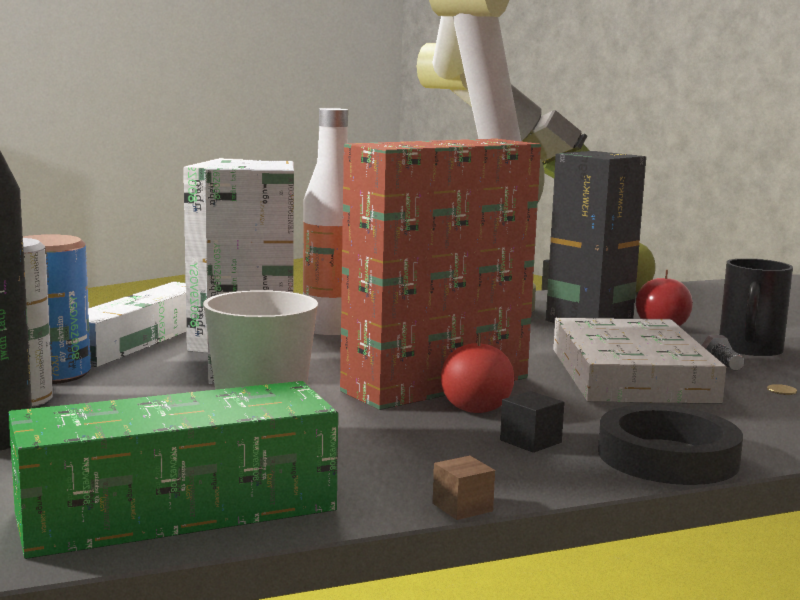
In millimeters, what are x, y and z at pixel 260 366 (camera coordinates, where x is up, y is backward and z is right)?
(-47, -752, -99)

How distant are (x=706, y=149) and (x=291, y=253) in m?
3.284

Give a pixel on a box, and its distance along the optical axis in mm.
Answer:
[170,465], 630 mm

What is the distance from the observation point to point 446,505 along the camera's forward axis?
0.683m

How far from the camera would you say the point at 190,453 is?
63.4cm

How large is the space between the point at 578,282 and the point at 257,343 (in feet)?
1.650

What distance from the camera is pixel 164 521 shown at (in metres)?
0.637

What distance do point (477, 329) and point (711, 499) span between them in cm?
26.4

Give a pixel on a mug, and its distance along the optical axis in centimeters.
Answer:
(756,305), 102.9 centimeters

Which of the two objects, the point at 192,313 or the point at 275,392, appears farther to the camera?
the point at 192,313

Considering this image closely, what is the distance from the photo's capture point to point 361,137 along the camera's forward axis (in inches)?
193.96

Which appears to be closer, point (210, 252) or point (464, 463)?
point (464, 463)

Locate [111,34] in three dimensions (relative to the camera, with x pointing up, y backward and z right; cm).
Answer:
(99.8, -397.7, -108.4)

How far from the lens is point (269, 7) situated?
4.442m

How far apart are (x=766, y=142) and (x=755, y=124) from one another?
0.077m

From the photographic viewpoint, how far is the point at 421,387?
2.952 feet

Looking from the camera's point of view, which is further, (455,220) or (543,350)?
(543,350)

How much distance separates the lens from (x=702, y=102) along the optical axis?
390.1 centimetres

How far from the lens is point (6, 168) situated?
0.750 meters
